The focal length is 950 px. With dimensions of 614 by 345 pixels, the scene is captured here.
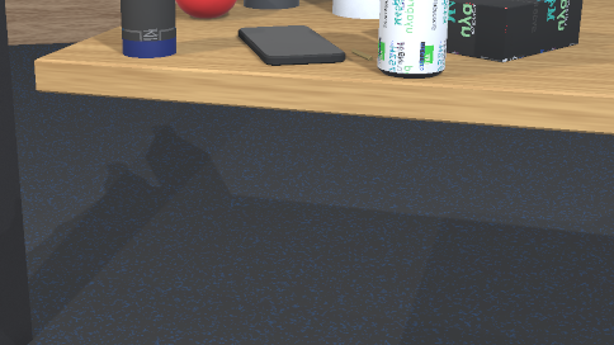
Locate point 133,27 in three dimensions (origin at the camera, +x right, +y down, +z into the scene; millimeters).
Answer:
(-151, -127, 820)

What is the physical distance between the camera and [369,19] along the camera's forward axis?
1.023m

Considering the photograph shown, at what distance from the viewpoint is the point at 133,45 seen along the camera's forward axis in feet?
2.707

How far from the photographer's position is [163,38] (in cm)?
82.7

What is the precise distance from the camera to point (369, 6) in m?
1.022

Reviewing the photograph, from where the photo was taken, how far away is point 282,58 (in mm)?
798

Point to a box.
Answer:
(510, 20)

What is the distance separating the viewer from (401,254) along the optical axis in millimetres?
1961

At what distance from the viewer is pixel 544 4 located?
0.841 metres

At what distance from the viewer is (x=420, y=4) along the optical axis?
73.6 cm

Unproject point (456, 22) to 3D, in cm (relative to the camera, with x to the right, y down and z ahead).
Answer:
(12.8, -13.0, 84.2)
